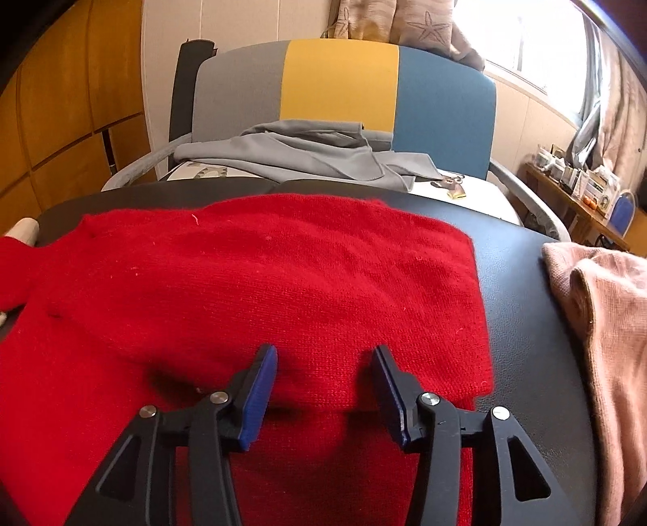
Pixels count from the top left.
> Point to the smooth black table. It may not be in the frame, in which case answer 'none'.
(521, 308)
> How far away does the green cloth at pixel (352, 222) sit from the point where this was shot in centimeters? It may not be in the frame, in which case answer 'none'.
none
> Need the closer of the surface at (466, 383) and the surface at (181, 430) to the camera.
the surface at (181, 430)
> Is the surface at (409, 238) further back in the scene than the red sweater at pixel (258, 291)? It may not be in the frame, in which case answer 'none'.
yes
